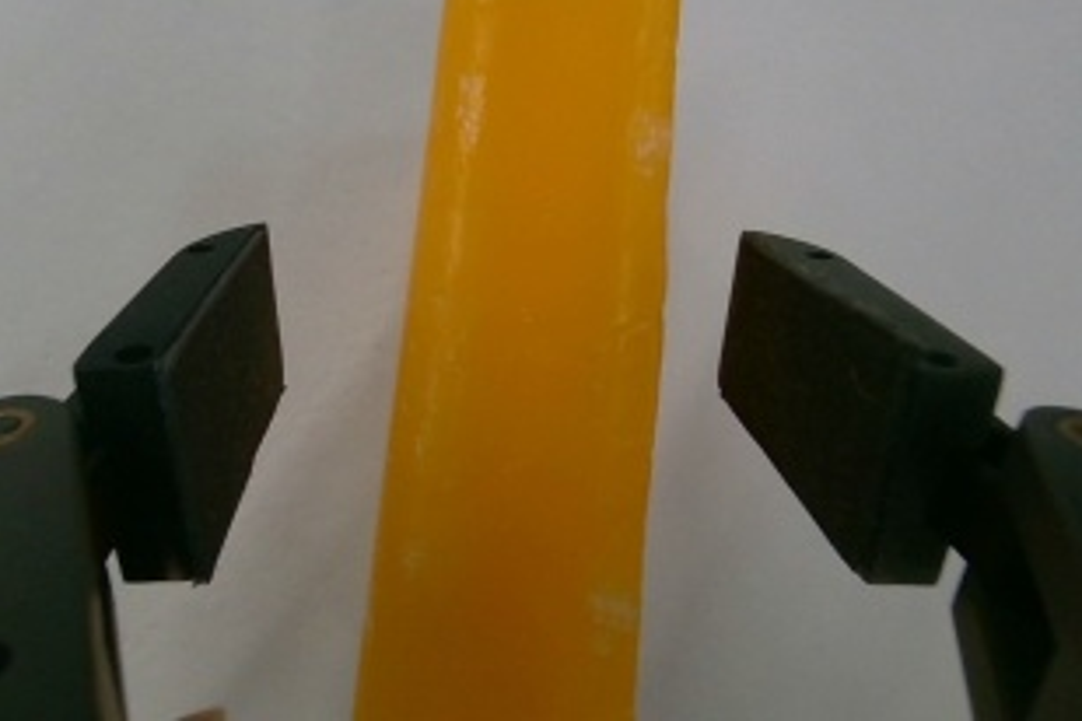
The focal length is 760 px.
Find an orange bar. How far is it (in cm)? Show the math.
Pixel: (505, 607)
Edges: (406, 315), (661, 343)
Size in pixels = sqrt((661 - 406)^2 + (343 - 315)^2) = 257 px
True size: about 2.9 cm
Depth = focal length * true size / size in pixels = 760 * 2.9 / 257 = 8.6 cm
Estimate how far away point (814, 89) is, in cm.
16.5
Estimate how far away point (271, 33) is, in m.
0.163
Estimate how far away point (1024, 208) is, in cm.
16.1
